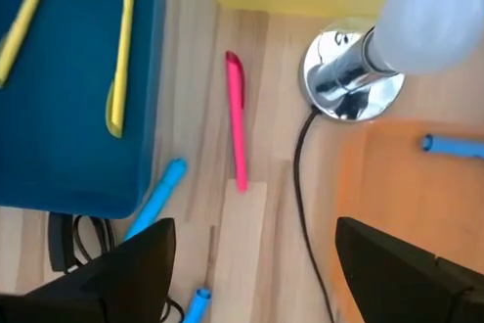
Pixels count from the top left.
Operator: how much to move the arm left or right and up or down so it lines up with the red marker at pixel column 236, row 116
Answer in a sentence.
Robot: I'd say 5 millimetres left and 6 millimetres up.
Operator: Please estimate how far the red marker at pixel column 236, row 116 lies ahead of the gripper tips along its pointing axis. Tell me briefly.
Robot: About 218 millimetres, forward only.
